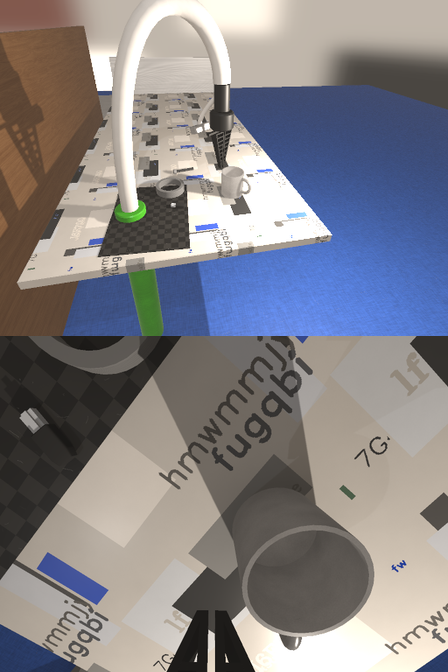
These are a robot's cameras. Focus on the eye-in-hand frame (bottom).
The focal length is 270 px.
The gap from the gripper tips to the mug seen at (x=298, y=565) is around 13.6 cm.
